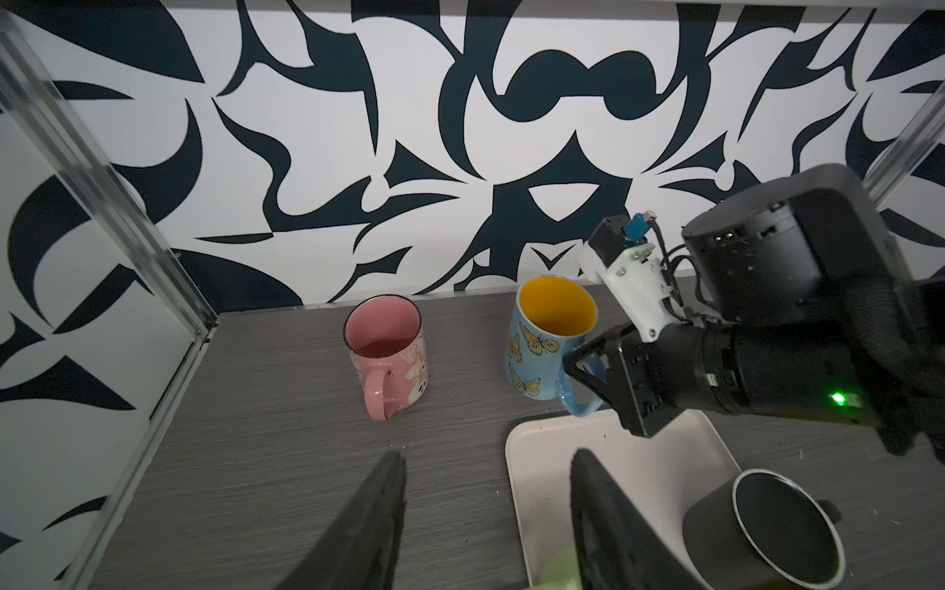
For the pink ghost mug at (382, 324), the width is 77 millimeters.
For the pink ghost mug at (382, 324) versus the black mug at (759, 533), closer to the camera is the black mug.
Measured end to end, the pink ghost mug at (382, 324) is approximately 135 millimeters.
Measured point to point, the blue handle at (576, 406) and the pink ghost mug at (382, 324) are 246 millimeters apart.
